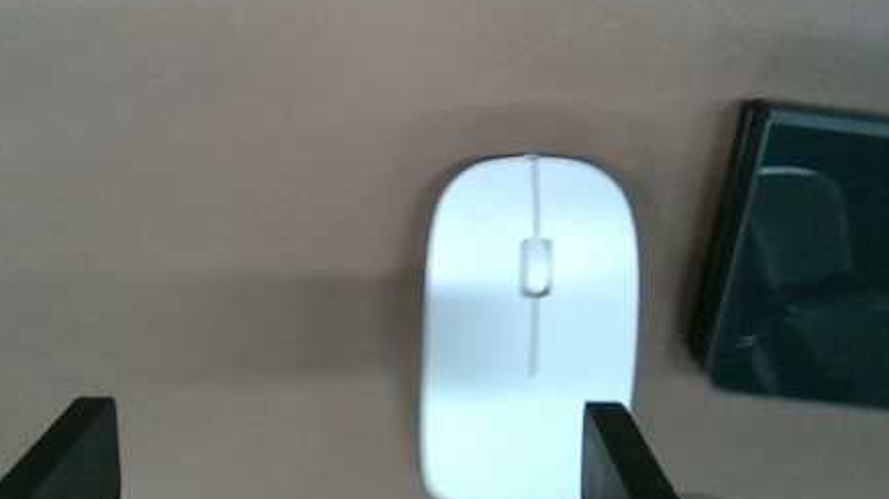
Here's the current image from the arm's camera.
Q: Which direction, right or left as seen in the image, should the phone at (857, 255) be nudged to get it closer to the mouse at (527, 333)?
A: left
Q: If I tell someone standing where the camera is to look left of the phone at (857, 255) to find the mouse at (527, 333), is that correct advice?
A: yes
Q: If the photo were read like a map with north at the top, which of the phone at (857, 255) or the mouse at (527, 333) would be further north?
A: the phone
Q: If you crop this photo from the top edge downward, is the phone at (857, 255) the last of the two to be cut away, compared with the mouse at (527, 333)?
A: no
